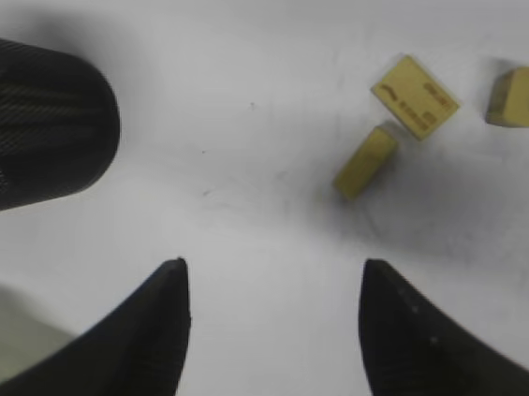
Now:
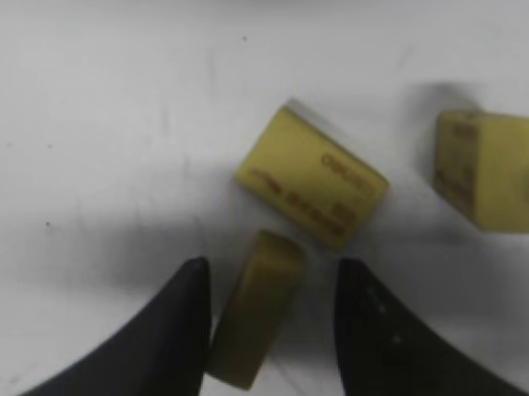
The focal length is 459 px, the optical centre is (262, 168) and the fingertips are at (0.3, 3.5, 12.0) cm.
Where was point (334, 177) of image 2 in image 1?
[429, 96]
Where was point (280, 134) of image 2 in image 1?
[402, 68]
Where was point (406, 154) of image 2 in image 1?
[473, 95]
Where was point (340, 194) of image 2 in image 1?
[430, 106]
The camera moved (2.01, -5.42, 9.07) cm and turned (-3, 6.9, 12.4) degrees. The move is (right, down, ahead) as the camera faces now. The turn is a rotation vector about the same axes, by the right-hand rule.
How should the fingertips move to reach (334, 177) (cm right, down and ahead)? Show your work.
Same point in image 1: (429, 96)
Lens distortion: small
Corrected for the turn = (429, 96) rotated by (3, -6.9, -12.4) degrees = (349, 46)
Parallax in y = 46 - 177 = -131 px
Pixels from centre = 46 - 168 = -122 px
Depth = (focal length * move down - pixels from centre * move ahead) / parallax = (459 * (-5.42) - (-122) * 9.07) / (-131) = (-2487.78 - (-1106.54)) / (-131) = -1381.24 / (-131) = 10.5 cm
Right of the camera = (x - centre x) * depth / focal length = (334 - 262) * 10.5 / 459 = 1.6 cm
Down from the camera = (y - centre y) * depth / focal length = (177 - 168) * 10.5 / 459 = 0.2 cm
From the fingertips = (right, down, depth) - fingertips = (1.6, 0.2, 10.5) - (0.3, 3.5, 12.0) = (1.3, -3.3, -1.5) cm
Between the fingers? no
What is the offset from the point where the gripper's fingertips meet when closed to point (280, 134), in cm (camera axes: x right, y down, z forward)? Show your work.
Same point in image 1: (402, 68)
Lens distortion: small
Corrected for the turn = (402, 68) rotated by (3, -6.9, -12.4) degrees = (319, 24)
Parallax in y = 24 - 134 = -110 px
Pixels from centre = 24 - 168 = -144 px
Depth = (focal length * move down - pixels from centre * move ahead) / parallax = (459 * (-5.42) - (-144) * 9.07) / (-110) = (-2487.78 - (-1306.08)) / (-110) = -1181.7 / (-110) = 10.7 cm
Right of the camera = (x - centre x) * depth / focal length = (280 - 262) * 10.7 / 459 = 0.4 cm
Down from the camera = (y - centre y) * depth / focal length = (134 - 168) * 10.7 / 459 = -0.8 cm
From the fingertips = (right, down, depth) - fingertips = (0.4, -0.8, 10.7) - (0.3, 3.5, 12.0) = (0.1, -4.3, -1.3) cm
Between the fingers? no
